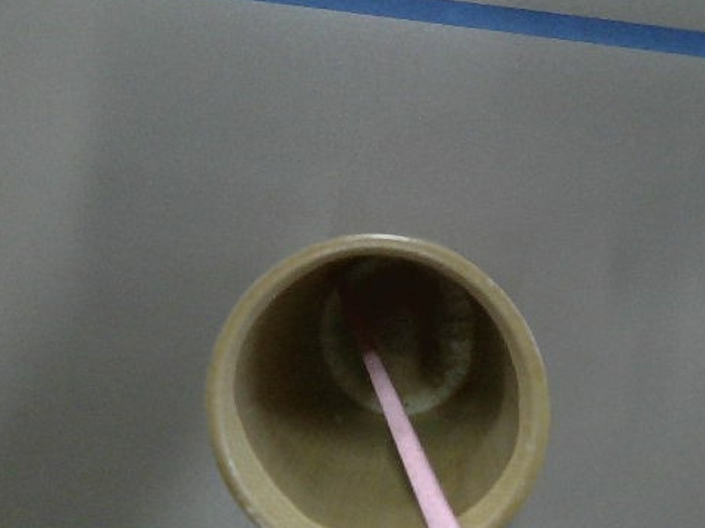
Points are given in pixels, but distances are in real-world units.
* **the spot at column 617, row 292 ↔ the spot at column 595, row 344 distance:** 24 millimetres.
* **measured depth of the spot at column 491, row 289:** 158 millimetres.
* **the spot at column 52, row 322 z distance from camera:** 307 millimetres.
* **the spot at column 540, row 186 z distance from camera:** 281 millimetres.
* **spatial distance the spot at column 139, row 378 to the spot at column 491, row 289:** 197 millimetres.
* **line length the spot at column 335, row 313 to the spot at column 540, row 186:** 101 millimetres.
